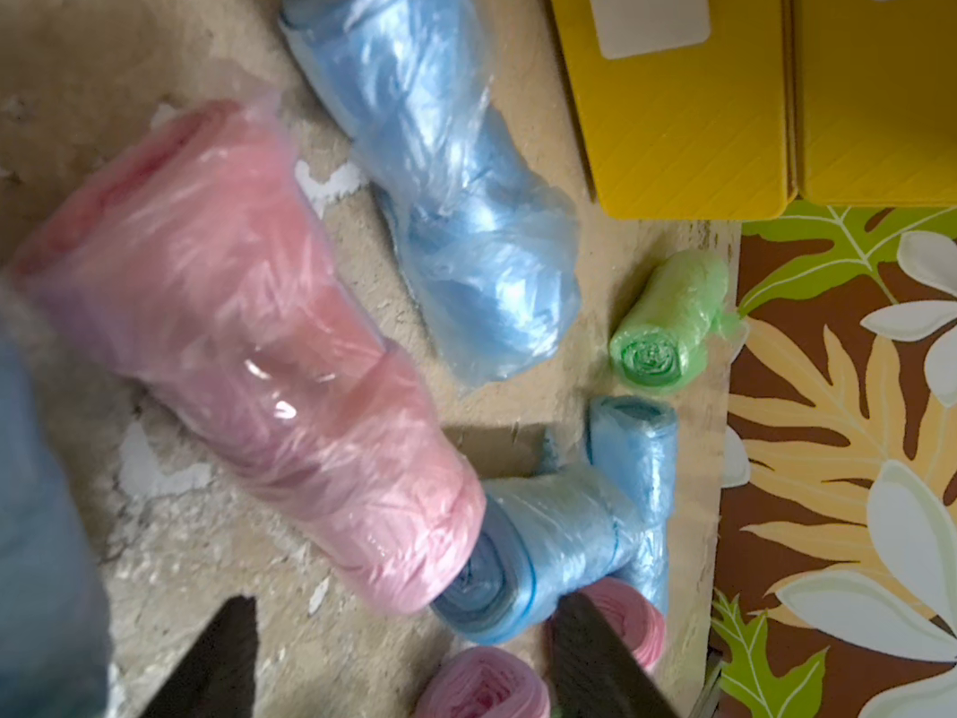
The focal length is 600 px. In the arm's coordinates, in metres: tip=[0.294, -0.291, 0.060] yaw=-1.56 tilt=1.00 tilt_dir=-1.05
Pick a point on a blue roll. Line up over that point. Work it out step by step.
Blue roll: pixel (560, 528)
Going straight down, the gripper lands at: (226, 545)
Offset right in the picture ~ 0.090 m
Offset up in the picture ~ -0.019 m, ignoring height (the point only appears above the landing spot because of the viewpoint)
Picture right, in the arm's axes = (cos(yaw), sin(yaw)) = (cos(-1.56), sin(-1.56)) = (0.011, -1.000)
Picture up, in the arm's axes = (-sin(yaw), cos(yaw)) = (1.000, 0.011)
Move = offset right * picture right + offset up * picture up = 0.090 * (0.011, -1.000) + (-0.019) * (1.000, 0.011) = (-0.018, -0.090) m
Goal = tip + move = (0.294, -0.291) + (-0.018, -0.090) = (0.276, -0.381) m
Distance to move = sqrt((-0.018)**2 + (-0.090)**2) = 0.092 m
Lined up to begin with (within 0.02 m)? 0.092 >= 0.02, so no
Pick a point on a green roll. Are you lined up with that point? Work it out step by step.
Green roll: pixel (680, 311)
Going straight down, the gripper lands at: (226, 545)
Offset right in the picture ~ 0.235 m
Offset up in the picture ~ 0.030 m
Picture right, in the arm's axes = (cos(yaw), sin(yaw)) = (cos(-1.56), sin(-1.56)) = (0.011, -1.000)
Picture up, in the arm's axes = (-sin(yaw), cos(yaw)) = (1.000, 0.011)
Move = offset right * picture right + offset up * picture up = 0.235 * (0.011, -1.000) + 0.030 * (1.000, 0.011) = (0.033, -0.235) m
Goal = tip + move = (0.294, -0.291) + (0.033, -0.235) = (0.327, -0.526) m
Distance to move = sqrt(0.033**2 + (-0.235)**2) = 0.237 m
Lined up (within 0.02 m)? 0.237 >= 0.02, so no
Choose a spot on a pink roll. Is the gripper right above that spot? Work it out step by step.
Pink roll: pixel (178, 270)
Going straight down, the gripper lands at: (226, 545)
Offset right in the picture ~ -0.029 m
Offset up in the picture ~ 0.053 m
Picture right, in the arm's axes = (cos(yaw), sin(yaw)) = (cos(-1.56), sin(-1.56)) = (0.011, -1.000)
Picture up, in the arm's axes = (-sin(yaw), cos(yaw)) = (1.000, 0.011)
Move = offset right * picture right + offset up * picture up = -0.029 * (0.011, -1.000) + 0.053 * (1.000, 0.011) = (0.053, 0.030) m
Goal = tip + move = (0.294, -0.291) + (0.053, 0.030) = (0.347, -0.261) m
Distance to move = sqrt(0.053**2 + 0.030**2) = 0.061 m
Lined up (within 0.02 m)? 0.061 >= 0.02, so no
